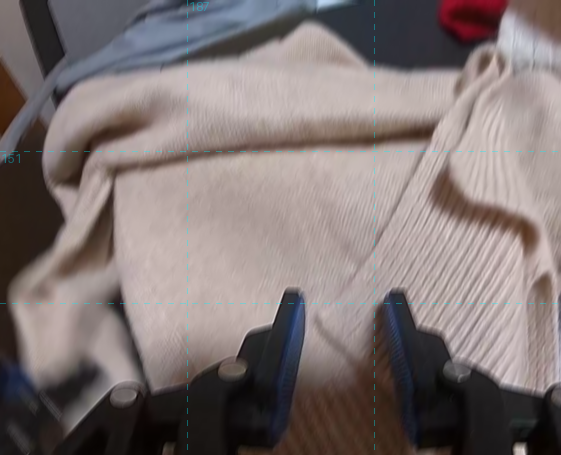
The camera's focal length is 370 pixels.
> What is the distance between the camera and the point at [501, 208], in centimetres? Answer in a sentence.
Seen from the camera, the point at [501, 208] lies at a depth of 11.2 centimeters.
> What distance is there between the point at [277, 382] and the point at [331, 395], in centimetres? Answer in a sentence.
Taking depth into account, the point at [277, 382] and the point at [331, 395] are 4.8 centimeters apart.
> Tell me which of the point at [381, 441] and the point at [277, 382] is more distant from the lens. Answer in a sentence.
Measured from the camera, the farther of the point at [381, 441] and the point at [277, 382] is the point at [381, 441].
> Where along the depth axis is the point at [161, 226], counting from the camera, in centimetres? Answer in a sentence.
The point at [161, 226] sits 16.7 centimeters from the camera.
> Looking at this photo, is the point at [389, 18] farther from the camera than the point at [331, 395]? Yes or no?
Yes.
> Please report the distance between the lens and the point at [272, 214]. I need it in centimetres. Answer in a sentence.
The point at [272, 214] sits 15.4 centimeters from the camera.
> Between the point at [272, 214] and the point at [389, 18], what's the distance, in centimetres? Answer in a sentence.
The distance separating the point at [272, 214] and the point at [389, 18] is roughly 31.9 centimeters.
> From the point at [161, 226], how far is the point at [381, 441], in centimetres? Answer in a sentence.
The segment joining the point at [161, 226] and the point at [381, 441] has a length of 13.0 centimeters.
